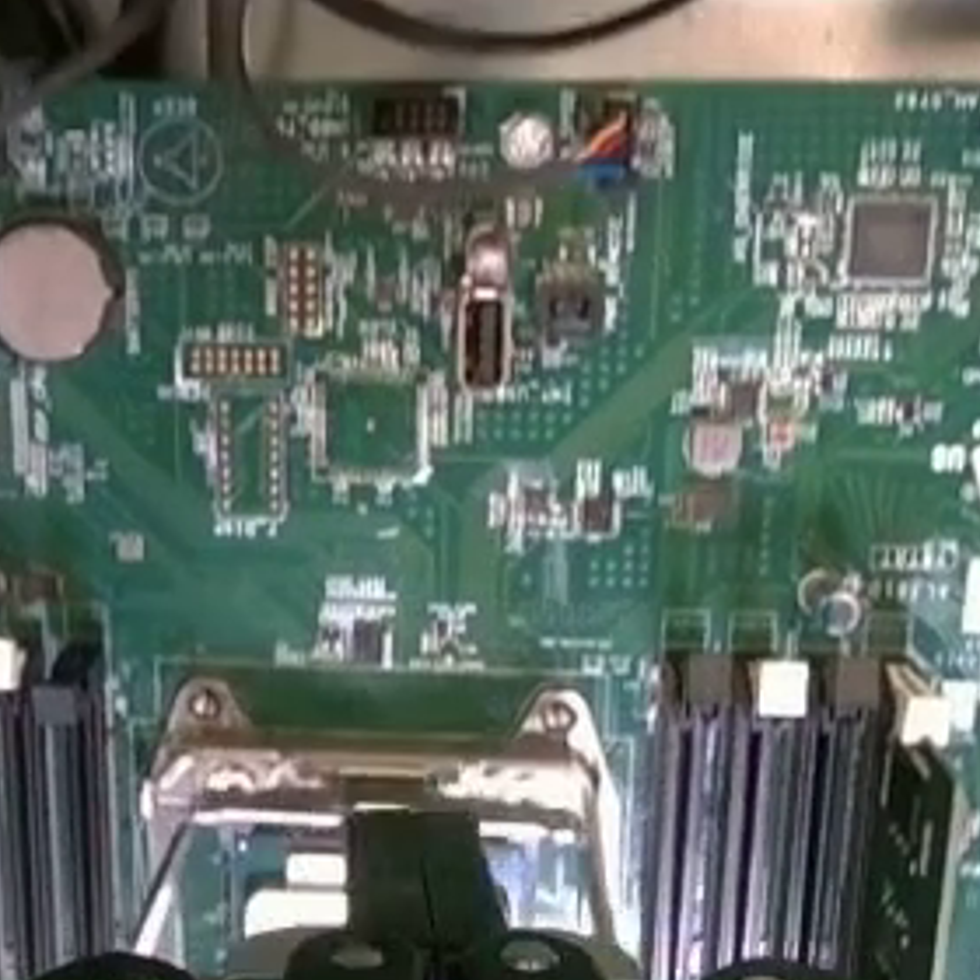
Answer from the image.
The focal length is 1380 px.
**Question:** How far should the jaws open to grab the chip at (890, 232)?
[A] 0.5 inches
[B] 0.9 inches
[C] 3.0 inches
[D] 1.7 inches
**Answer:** A

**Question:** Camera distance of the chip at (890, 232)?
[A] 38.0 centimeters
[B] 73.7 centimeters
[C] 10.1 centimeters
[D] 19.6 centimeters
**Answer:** D

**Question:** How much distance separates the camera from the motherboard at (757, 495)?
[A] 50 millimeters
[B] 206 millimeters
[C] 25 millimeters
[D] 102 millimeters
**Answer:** B

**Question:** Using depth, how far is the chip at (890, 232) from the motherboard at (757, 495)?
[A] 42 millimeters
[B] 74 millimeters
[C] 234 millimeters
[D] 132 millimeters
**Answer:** A

